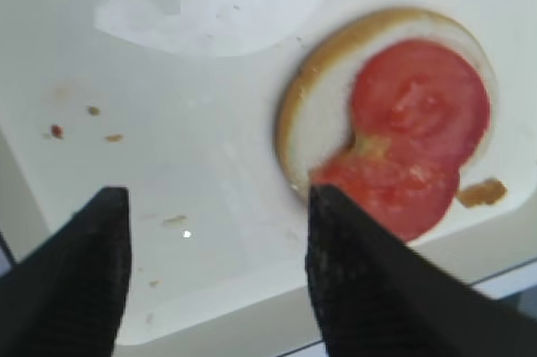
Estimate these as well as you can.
### What's the actual width across the red slice at (419, 98) in inches?
2

